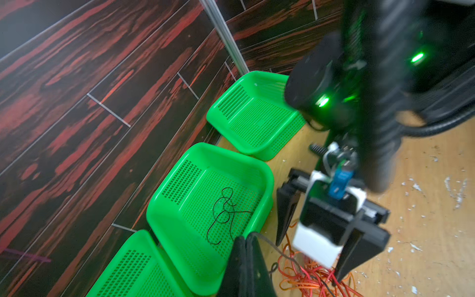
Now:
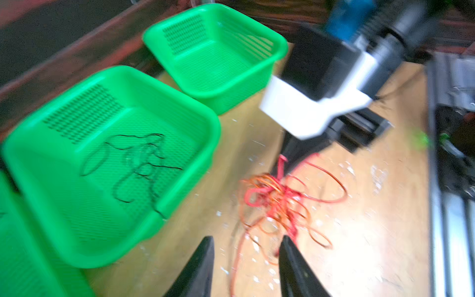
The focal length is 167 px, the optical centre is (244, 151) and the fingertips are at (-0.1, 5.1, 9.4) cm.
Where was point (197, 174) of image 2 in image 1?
[263, 214]
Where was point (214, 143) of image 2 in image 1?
[270, 190]
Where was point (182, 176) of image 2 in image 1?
[253, 217]
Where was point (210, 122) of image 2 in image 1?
[265, 173]
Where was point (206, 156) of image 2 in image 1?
[267, 199]
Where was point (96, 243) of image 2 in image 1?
[205, 277]
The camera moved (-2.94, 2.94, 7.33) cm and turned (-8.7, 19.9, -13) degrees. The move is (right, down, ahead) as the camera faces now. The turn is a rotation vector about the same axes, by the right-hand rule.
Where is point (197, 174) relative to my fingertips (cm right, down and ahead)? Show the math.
In image 1: (263, 214)
Lens distortion: small, but non-square pixels can throw off triangulation
Depth ≈ 30.1 cm
Right of the camera = (x − centre x) × depth / focal length = (197 − 244) × 30.1 / 167 = -8.5 cm
Down from the camera = (y − centre y) × depth / focal length = (174 − 151) × 30.1 / 167 = 4.1 cm
Offset = (right, down, depth) − fingertips = (-8.5, 4.1, 30.1) − (-0.1, 5.1, 9.4) = (-8.4, -1.0, 20.7) cm
Between the fingers? no
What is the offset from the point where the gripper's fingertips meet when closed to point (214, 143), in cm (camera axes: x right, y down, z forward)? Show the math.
In image 1: (270, 190)
Lens distortion: small, but non-square pixels can throw off triangulation
Depth ≈ 26.1 cm
Right of the camera ≈ -4.8 cm
Down from the camera ≈ -1.1 cm
Offset = (right, down, depth) − fingertips = (-4.8, -1.1, 26.1) − (-0.1, 5.1, 9.4) = (-4.7, -6.2, 16.7) cm
Between the fingers? no
